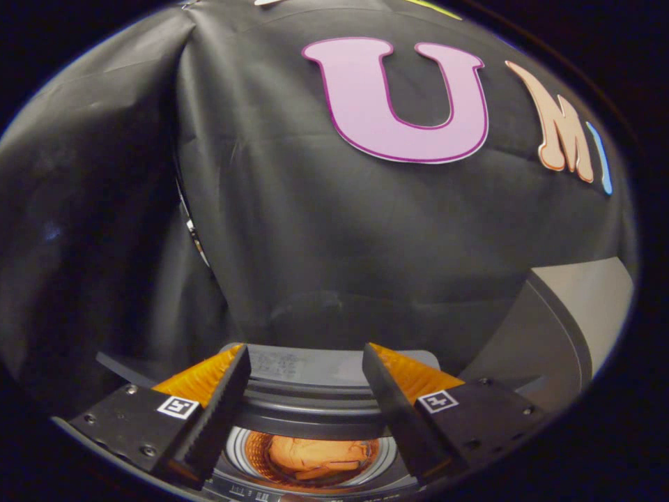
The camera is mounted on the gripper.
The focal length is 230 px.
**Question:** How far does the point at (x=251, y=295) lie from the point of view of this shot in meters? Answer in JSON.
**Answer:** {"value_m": 0.340}

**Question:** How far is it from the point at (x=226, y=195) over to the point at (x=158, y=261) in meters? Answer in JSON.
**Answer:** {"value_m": 0.155}

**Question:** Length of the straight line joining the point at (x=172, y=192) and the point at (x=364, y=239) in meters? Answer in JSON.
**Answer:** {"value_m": 0.286}

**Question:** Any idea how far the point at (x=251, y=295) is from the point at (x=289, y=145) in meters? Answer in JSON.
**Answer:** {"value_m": 0.262}

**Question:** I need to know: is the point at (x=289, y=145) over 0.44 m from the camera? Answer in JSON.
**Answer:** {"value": false}

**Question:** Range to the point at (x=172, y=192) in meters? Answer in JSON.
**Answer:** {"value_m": 0.261}

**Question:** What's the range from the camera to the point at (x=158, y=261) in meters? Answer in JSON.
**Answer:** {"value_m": 0.265}

